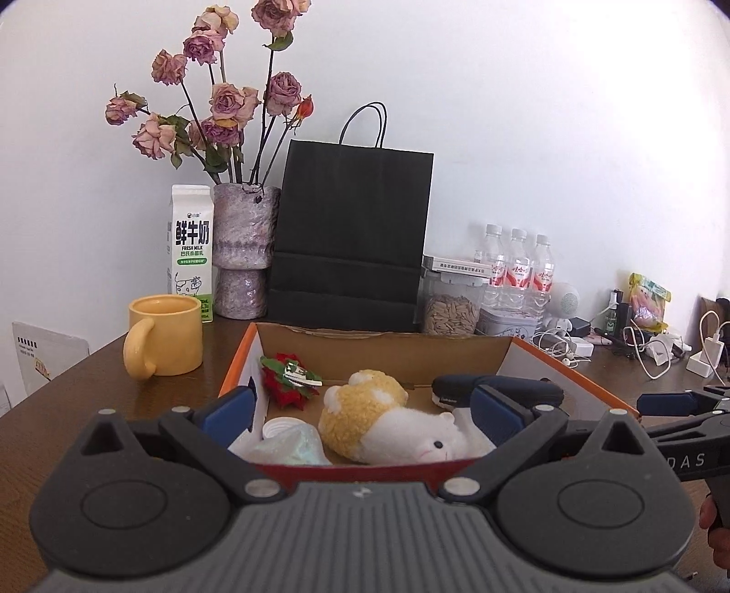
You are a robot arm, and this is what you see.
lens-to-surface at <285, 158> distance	61.6cm
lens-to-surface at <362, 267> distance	57.4cm
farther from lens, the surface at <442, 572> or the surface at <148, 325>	the surface at <148, 325>
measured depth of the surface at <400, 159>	54.0cm
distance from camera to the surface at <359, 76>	59.6cm
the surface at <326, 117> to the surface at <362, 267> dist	32.7cm
